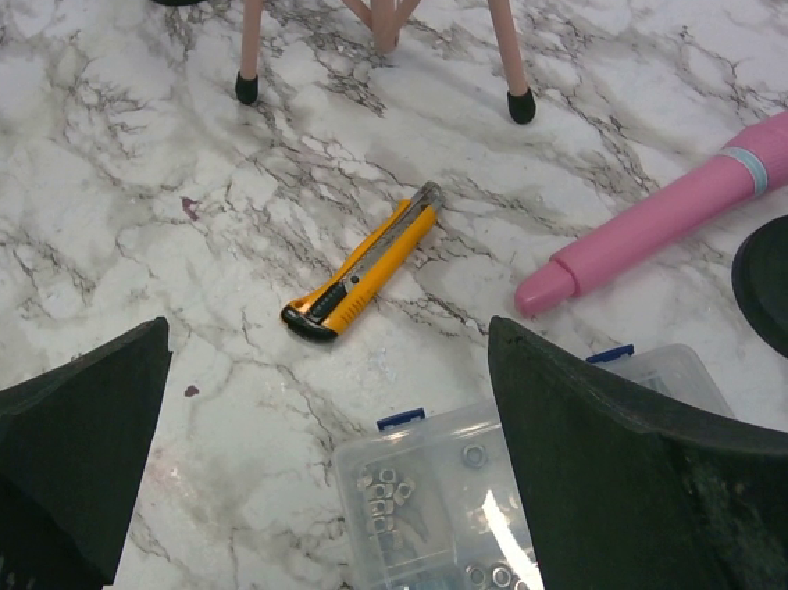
Asked which side of the pink microphone the yellow-and-black cutter is on, which answer would be the truth, left or right?
A: right
B: left
=> B
If a robot asked for the item further left, in the camera's view, chose wrongly, which did it take, the pink microphone or the yellow-and-black cutter?
A: the yellow-and-black cutter
B: the pink microphone
=> B
If y coordinates were measured upward from the bottom edge of the photo, which of the pink microphone or the yellow-and-black cutter would have the smaller y?
A: the yellow-and-black cutter
B: the pink microphone
=> A
Suppose the image is mirrored top-to-bottom; is the pink microphone then positioned lower in it than the yellow-and-black cutter?
A: no
B: yes
=> B
